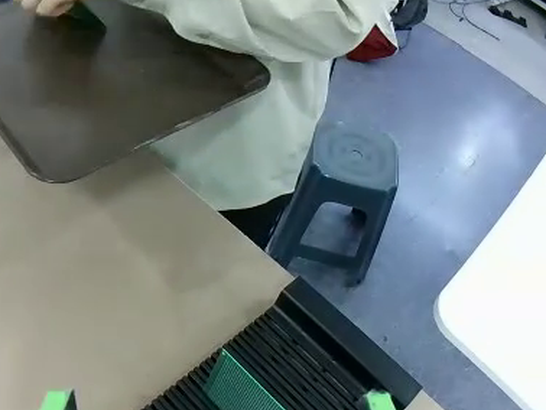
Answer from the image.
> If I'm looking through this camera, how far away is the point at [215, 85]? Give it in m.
approx. 0.55 m
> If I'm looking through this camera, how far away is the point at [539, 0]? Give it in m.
approx. 3.88 m
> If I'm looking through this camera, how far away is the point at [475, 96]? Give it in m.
approx. 2.73 m
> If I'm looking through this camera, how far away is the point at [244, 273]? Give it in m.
approx. 0.60 m
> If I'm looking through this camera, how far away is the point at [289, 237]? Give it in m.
approx. 1.63 m
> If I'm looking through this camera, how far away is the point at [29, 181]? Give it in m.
approx. 0.64 m
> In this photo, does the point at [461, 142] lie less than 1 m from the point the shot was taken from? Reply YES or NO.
NO
